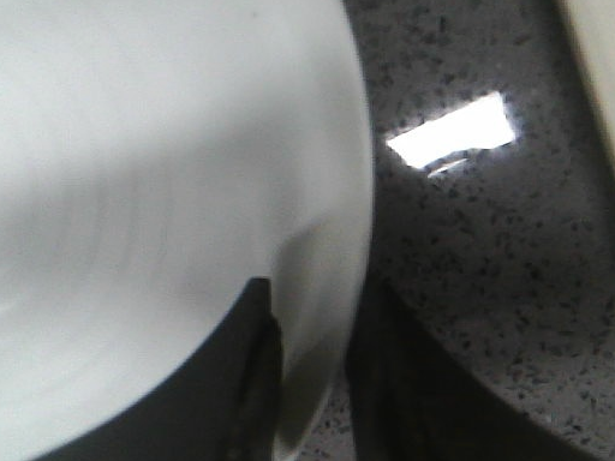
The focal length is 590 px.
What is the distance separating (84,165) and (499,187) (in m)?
0.089

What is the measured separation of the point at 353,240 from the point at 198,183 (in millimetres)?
36

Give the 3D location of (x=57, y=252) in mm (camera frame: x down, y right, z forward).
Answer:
(5, -57, 136)

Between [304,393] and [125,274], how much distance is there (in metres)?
0.048

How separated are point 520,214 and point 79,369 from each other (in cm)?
10.5

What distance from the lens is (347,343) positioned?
0.408 feet

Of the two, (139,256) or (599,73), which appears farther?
(139,256)

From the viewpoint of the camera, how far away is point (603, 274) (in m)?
0.124

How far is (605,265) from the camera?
124 millimetres

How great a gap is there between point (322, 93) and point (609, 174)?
6.0cm

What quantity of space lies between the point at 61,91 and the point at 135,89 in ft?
0.052

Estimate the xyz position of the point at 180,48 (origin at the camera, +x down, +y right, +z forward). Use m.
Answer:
(-0.038, -0.026, 0.121)

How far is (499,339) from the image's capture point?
0.130 metres

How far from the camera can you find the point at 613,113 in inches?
4.46

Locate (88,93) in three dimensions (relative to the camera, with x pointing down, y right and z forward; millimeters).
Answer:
(-29, -47, 126)

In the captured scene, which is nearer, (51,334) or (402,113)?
(402,113)

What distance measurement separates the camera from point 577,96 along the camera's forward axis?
11.4 cm

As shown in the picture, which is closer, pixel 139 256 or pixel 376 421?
pixel 376 421

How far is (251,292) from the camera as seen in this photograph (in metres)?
0.111

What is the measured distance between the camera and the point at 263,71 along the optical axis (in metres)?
0.120

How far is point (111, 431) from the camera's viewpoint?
69mm
